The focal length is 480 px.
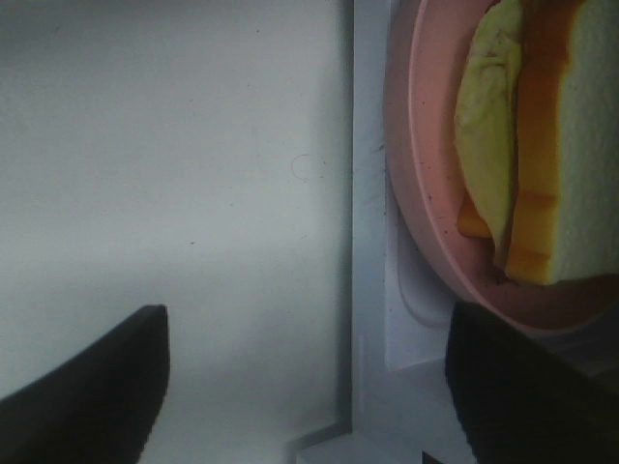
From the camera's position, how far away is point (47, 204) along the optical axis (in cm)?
20.7

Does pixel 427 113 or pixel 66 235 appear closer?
pixel 66 235

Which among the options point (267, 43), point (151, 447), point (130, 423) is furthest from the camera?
point (267, 43)

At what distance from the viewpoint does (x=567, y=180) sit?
21.6cm

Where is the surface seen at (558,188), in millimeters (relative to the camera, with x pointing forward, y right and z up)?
(215, 110, 11)

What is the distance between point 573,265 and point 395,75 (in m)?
0.116

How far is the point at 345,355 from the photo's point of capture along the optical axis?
281 millimetres

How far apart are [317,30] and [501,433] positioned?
8.78 inches

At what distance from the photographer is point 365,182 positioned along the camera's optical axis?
0.245 metres

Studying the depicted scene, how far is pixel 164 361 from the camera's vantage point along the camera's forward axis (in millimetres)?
115

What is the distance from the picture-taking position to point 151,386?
106 mm

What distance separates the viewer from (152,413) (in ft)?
0.353

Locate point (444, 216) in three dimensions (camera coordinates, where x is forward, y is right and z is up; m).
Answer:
(0.236, 0.066, -0.001)

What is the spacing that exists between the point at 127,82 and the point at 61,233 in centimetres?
7.3

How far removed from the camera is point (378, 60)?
0.232 m

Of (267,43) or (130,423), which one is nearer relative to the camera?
(130,423)

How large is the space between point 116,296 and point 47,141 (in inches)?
2.89

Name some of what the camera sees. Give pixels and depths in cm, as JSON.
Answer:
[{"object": "sandwich", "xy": [556, 145], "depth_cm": 21.6}]
